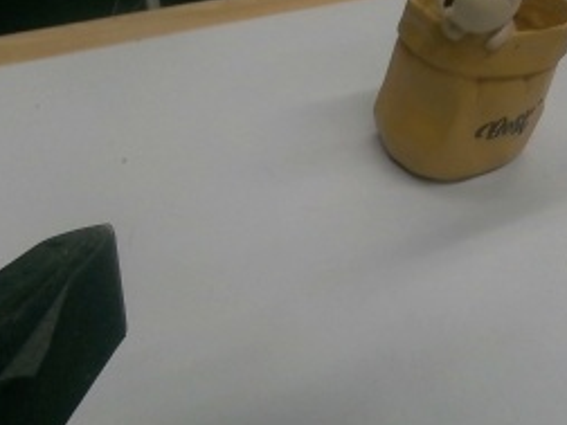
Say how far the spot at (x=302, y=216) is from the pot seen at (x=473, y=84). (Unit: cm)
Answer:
9.5 centimeters
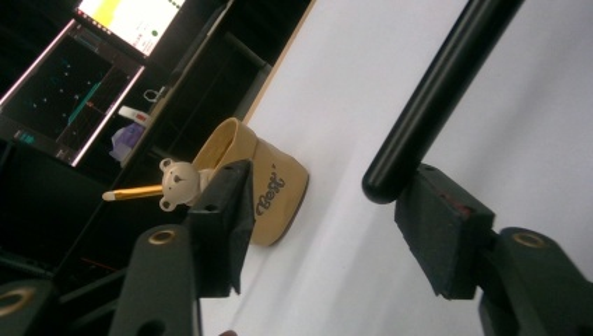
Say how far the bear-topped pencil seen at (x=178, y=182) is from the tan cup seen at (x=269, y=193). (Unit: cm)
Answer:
6.5 centimeters
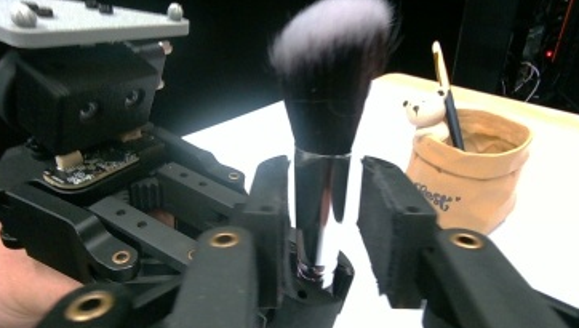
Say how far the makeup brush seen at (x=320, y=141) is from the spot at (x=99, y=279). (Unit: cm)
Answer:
8.6 centimeters
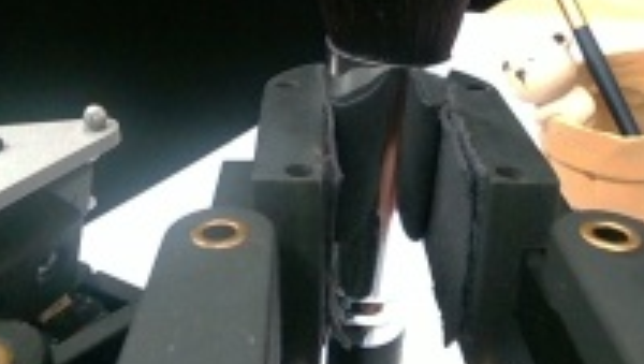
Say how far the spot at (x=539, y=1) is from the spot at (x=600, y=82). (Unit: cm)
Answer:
36.2 centimeters
